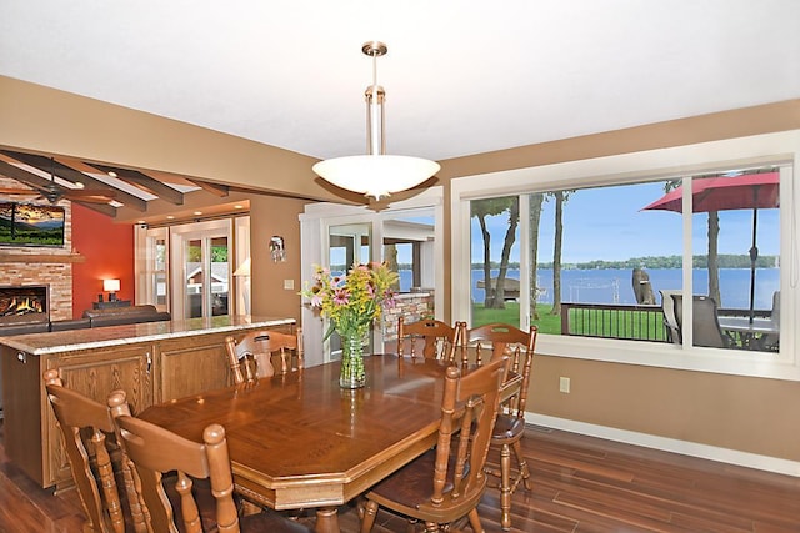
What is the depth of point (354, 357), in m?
2.21
